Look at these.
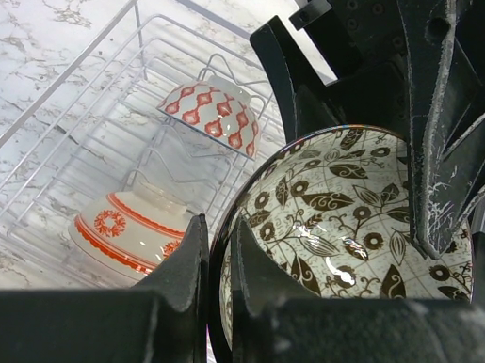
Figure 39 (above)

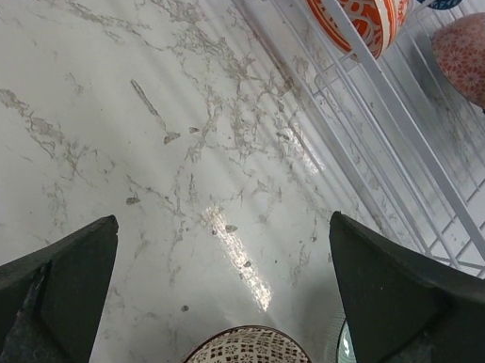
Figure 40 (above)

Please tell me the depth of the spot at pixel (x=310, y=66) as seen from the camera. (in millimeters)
378
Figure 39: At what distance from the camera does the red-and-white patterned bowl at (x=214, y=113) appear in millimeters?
335
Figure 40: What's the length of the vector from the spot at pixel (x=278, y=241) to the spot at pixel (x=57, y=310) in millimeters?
250
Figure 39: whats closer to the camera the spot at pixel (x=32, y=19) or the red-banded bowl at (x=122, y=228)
red-banded bowl at (x=122, y=228)
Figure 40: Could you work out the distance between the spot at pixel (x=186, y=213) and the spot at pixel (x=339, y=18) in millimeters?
184
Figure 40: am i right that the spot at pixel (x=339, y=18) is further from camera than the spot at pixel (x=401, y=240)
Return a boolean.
False
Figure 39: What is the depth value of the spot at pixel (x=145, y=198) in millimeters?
296
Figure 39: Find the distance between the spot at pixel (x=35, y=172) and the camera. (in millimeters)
394
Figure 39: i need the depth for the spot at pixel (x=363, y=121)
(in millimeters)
214
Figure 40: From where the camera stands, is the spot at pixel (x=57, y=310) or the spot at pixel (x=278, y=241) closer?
spot at pixel (x=57, y=310)
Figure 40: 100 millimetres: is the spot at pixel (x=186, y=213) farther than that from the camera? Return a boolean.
True
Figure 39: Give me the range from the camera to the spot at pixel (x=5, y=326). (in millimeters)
32
